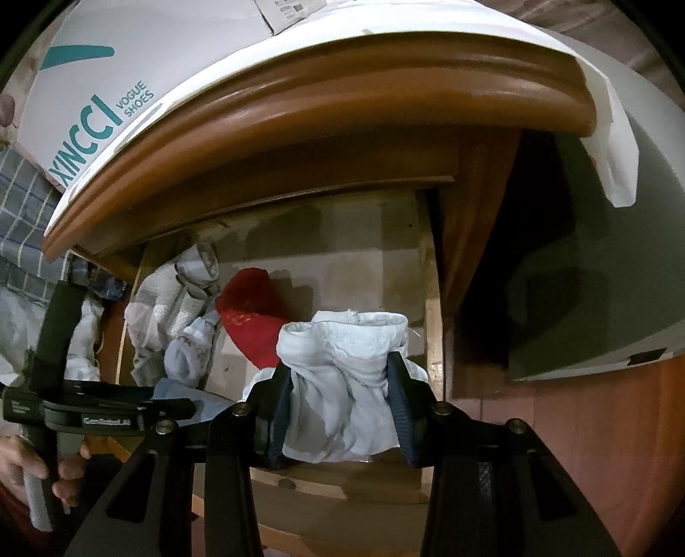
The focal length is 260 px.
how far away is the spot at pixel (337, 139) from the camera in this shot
Somewhere near 10.2 centimeters.

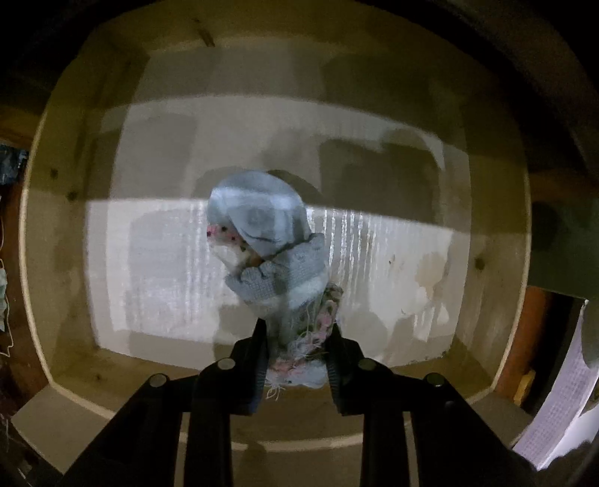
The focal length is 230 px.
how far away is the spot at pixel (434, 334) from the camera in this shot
Somewhere near 18.0 centimeters.

